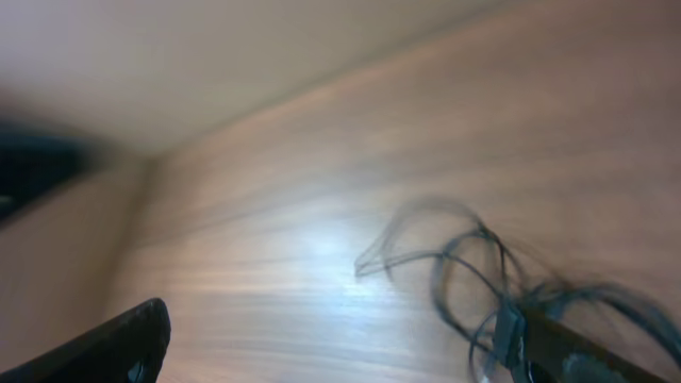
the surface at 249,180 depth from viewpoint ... 68cm
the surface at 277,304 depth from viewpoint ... 52cm
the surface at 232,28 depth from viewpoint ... 56cm
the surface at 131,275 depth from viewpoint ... 82cm
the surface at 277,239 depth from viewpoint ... 57cm
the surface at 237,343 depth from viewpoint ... 54cm
